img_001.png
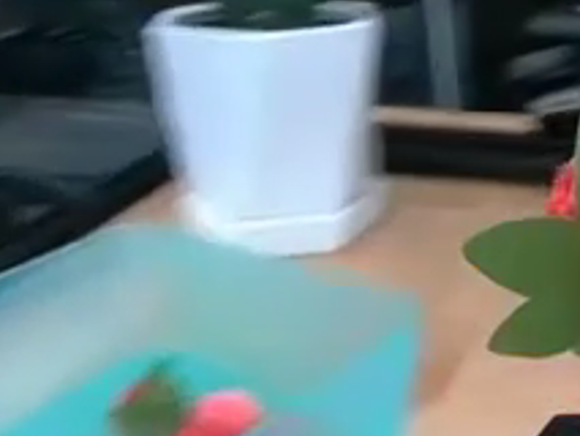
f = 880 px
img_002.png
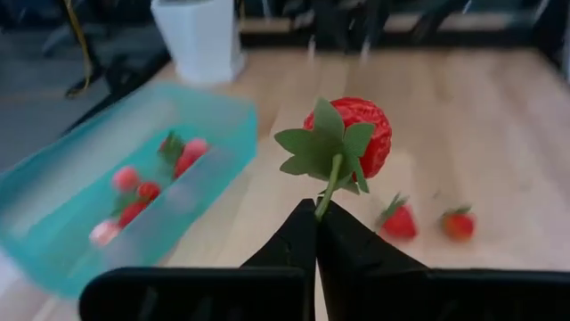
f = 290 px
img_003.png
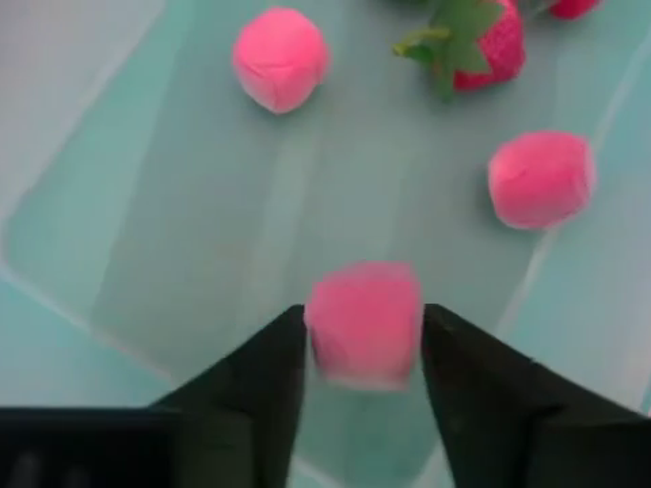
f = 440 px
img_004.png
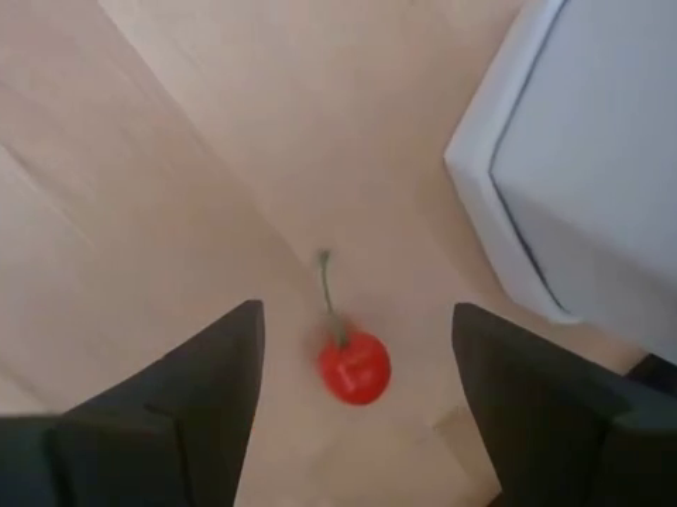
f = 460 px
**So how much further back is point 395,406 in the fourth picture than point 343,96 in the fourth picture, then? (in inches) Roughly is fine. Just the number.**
1

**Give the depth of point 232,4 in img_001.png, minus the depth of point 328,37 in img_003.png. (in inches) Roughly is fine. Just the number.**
16

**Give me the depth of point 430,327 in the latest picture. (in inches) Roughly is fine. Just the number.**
7

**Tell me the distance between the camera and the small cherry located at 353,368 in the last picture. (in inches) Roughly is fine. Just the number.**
6

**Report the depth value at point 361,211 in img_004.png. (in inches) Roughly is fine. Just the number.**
7

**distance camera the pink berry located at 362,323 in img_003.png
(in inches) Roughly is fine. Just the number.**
4

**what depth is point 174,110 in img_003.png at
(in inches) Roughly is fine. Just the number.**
6

